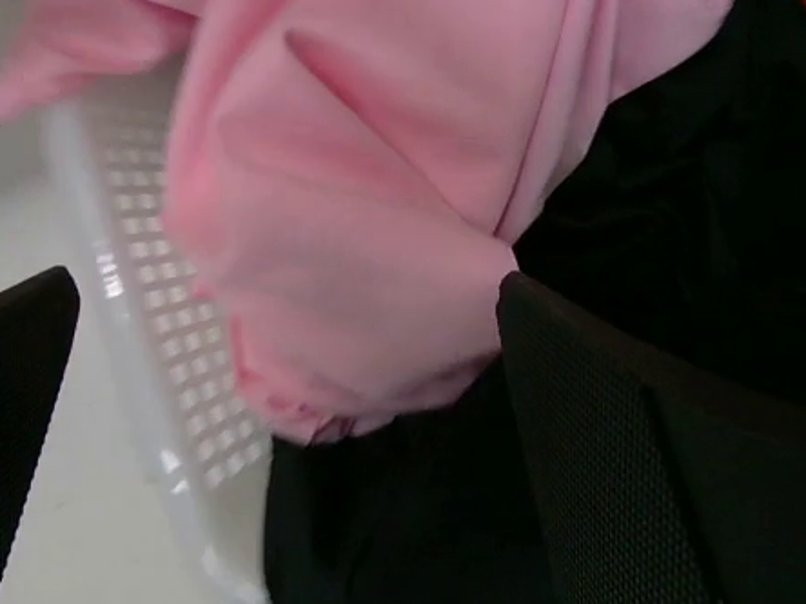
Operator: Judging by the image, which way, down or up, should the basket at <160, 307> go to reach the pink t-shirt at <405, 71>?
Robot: up
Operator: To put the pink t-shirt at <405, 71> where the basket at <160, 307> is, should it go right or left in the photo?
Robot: left
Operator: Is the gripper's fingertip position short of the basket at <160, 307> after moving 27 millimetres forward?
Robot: yes
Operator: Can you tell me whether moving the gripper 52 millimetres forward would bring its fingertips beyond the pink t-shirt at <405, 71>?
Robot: no
